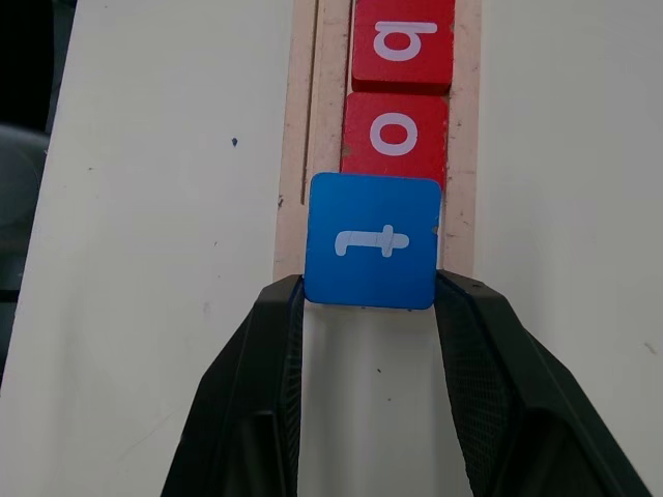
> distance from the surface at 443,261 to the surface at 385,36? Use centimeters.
7.3 cm
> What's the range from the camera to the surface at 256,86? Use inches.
6.3 in
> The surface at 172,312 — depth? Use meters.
0.155 m
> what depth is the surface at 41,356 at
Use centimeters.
15.3 cm
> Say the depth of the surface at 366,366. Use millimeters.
137 mm
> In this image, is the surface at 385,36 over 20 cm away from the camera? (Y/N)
N
